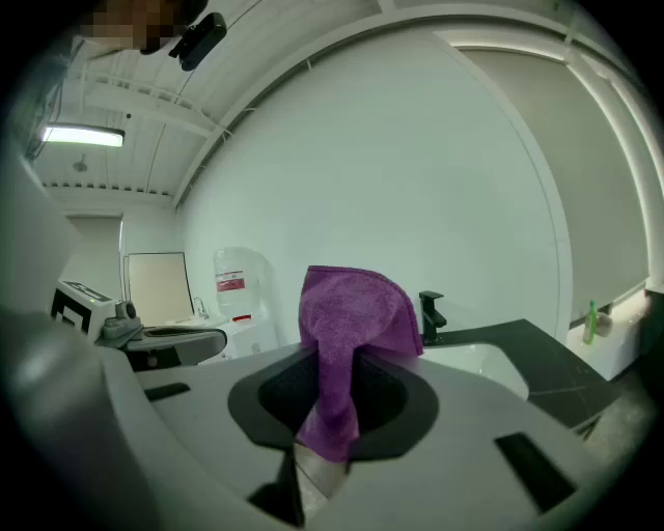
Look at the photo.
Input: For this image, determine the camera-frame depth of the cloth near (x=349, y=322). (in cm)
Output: 9.8 centimeters
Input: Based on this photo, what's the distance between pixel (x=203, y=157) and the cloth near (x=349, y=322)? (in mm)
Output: 2583 millimeters
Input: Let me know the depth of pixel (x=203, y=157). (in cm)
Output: 141.8 centimeters
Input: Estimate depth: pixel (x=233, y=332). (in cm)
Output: 71.9 centimeters
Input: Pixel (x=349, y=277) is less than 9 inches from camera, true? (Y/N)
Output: Y
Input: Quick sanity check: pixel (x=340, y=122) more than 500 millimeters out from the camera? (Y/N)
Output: Y
